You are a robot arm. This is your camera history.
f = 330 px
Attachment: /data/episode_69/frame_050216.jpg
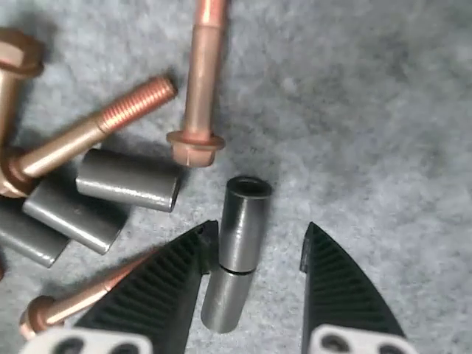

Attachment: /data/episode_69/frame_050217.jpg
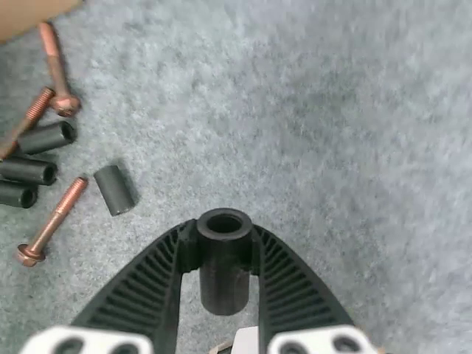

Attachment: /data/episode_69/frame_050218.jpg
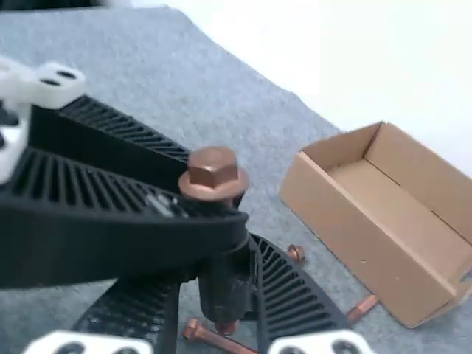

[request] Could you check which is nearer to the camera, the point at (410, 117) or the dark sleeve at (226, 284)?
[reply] The dark sleeve at (226, 284).
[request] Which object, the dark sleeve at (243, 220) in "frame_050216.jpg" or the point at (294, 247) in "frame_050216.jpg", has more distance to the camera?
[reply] The point at (294, 247) in "frame_050216.jpg".
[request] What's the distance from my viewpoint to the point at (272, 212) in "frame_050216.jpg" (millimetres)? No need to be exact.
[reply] Approximately 141 millimetres.
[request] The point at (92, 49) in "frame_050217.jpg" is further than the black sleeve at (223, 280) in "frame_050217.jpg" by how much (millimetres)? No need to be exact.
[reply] Approximately 136 millimetres.
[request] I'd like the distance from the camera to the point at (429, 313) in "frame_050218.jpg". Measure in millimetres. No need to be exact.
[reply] Approximately 279 millimetres.
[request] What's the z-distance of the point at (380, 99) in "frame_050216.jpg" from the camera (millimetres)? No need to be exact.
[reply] Approximately 122 millimetres.
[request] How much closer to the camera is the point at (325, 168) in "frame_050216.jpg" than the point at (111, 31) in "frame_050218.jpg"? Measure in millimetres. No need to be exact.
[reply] 441 millimetres.
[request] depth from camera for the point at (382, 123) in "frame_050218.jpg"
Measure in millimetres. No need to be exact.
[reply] Approximately 450 millimetres.
